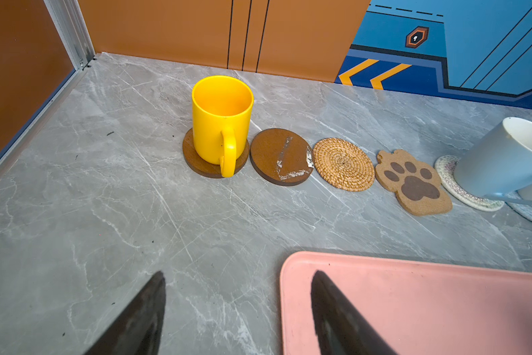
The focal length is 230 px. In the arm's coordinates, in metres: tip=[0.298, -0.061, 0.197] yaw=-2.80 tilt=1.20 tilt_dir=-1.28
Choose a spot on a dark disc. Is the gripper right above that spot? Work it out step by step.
Dark disc: pixel (192, 160)
Where the gripper would land: (212, 338)
Gap right in the image ~ -0.045 m
Gap up in the image ~ 0.204 m
Image right, in the arm's axes = (cos(yaw), sin(yaw)) = (cos(-2.80), sin(-2.80)) = (-0.942, -0.335)
Image up, in the arm's axes = (-sin(yaw), cos(yaw)) = (0.335, -0.942)
Move = gap right * image right + gap up * image up = -0.045 * (-0.942, -0.335) + 0.204 * (0.335, -0.942) = (0.111, -0.177) m
Goal = tip + move = (0.298, -0.061) + (0.111, -0.177) = (0.409, -0.238) m
Distance to move = sqrt(0.111**2 + (-0.177)**2) = 0.209 m
Lined up (within 0.02 m)? 0.209 >= 0.02, so no
